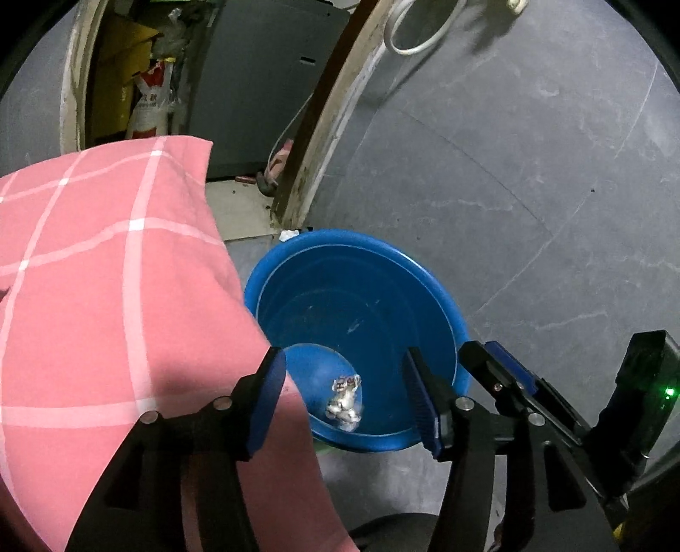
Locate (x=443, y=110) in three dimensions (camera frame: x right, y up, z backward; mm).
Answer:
(257, 445, -511)

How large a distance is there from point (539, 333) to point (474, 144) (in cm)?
45.8

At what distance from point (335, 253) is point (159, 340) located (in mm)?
277

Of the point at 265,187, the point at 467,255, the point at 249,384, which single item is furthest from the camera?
the point at 265,187

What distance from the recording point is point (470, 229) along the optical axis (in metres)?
0.553

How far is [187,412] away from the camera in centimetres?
8.3

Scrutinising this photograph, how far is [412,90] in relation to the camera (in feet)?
1.817

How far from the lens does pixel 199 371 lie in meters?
0.096

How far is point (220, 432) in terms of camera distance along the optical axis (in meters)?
0.062

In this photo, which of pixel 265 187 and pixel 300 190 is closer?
pixel 300 190

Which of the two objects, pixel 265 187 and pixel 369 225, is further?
pixel 265 187

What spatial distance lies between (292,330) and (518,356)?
52.0 cm

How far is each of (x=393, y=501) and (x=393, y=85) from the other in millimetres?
1118

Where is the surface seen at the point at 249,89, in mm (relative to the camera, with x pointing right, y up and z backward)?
(-335, 716, -705)

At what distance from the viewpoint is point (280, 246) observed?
292 millimetres

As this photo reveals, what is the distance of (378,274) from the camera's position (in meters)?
0.379

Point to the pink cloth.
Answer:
(106,276)

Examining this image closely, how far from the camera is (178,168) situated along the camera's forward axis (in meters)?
0.178
